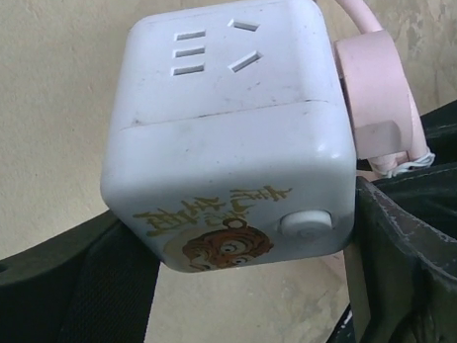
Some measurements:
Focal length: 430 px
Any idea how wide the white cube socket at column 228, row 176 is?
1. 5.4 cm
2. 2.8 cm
1. 5.4 cm
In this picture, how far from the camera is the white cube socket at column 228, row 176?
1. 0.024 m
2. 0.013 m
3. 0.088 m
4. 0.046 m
3. 0.088 m
